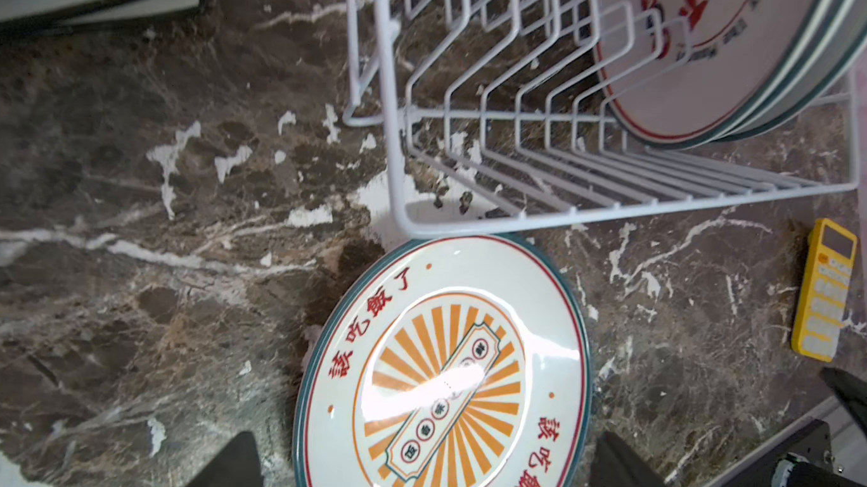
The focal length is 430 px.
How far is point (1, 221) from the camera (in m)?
0.178
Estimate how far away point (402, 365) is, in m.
0.248
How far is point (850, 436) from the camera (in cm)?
51.3
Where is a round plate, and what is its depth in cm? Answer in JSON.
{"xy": [445, 407], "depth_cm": 26.0}
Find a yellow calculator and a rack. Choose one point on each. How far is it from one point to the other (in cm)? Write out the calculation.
Yellow calculator: pixel (833, 243), depth: about 47.3 cm
Rack: pixel (495, 88), depth: about 29.0 cm
Offset across the image: about 42.3 cm
Depth offset = 47.3 - 29.0 = 18.3 cm
Straight-line distance = sqrt(offset across the image^2 + depth offset^2) = sqrt(42.3^2 + 18.3^2) = 46.1 cm
